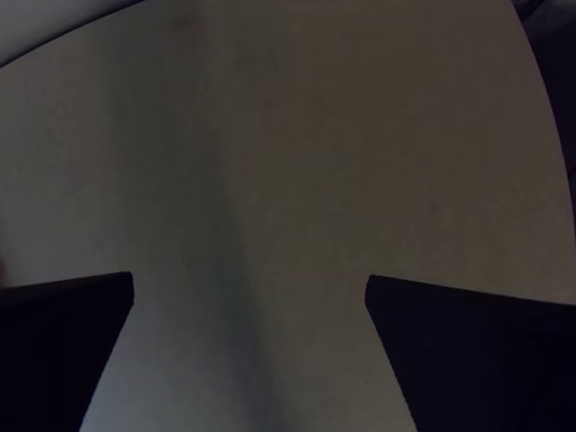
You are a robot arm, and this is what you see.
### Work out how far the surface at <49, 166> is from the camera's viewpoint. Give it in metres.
approx. 0.296 metres

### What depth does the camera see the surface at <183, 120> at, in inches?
approx. 11.3 inches

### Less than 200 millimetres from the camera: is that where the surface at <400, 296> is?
yes

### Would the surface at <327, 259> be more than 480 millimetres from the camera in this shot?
no

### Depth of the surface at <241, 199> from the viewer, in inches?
approx. 11.3 inches

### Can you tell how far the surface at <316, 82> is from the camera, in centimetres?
approx. 27.9 centimetres

